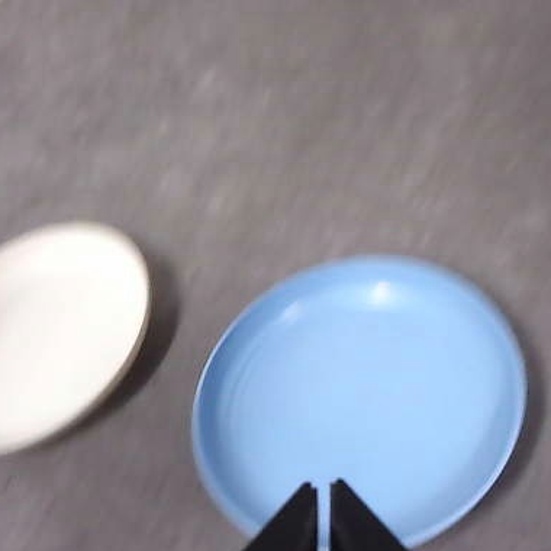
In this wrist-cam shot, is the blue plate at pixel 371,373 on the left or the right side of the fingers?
right
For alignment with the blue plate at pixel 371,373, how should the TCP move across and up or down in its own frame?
3.2 cm to the right and 9.4 cm down
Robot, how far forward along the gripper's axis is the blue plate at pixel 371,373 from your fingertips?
approximately 27.7 cm
